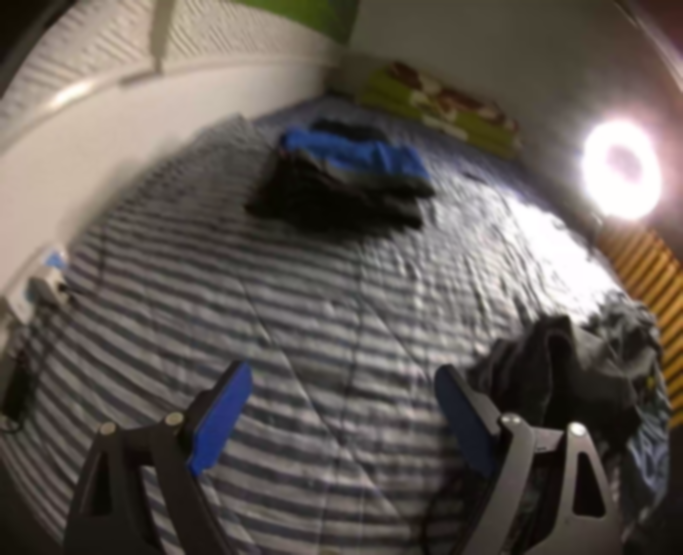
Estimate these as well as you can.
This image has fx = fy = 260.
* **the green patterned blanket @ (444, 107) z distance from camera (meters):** 1.005
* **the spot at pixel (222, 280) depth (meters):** 0.260
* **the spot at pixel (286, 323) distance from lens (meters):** 0.245
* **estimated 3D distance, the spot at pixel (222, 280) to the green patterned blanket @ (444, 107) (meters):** 1.332
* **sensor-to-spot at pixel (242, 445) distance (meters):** 0.166
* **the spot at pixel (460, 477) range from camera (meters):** 0.170
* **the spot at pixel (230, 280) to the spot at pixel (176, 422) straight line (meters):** 0.216
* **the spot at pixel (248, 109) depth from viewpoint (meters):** 0.651
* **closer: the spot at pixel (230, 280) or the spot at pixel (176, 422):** spot at pixel (176, 422)
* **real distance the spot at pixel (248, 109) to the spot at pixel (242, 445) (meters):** 0.872
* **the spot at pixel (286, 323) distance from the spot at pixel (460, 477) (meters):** 0.218
